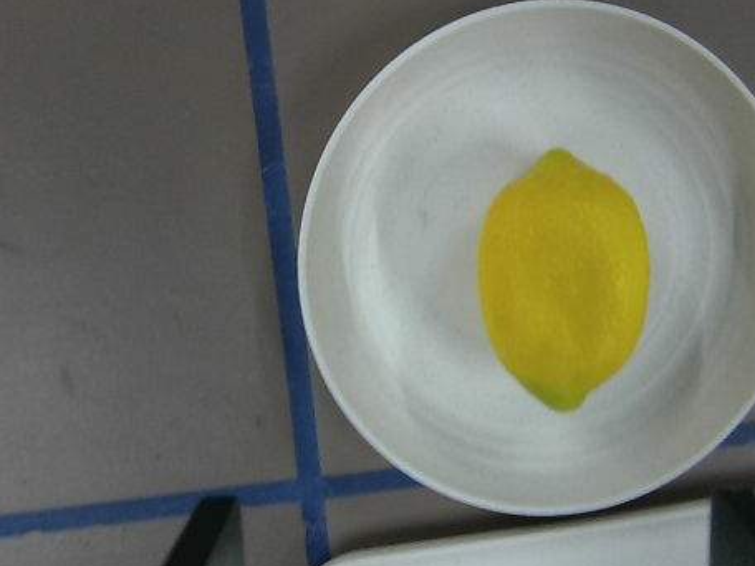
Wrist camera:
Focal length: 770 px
Seen from the camera, the lemon at (563, 263) lies at a depth of 26.2 cm.
The depth of the bowl is 31.0 cm.
The breadth of the lemon at (563, 263) is about 6.9 cm.
Between the lemon at (563, 263) and the bowl at (515, 81), the distance is 8.6 cm.
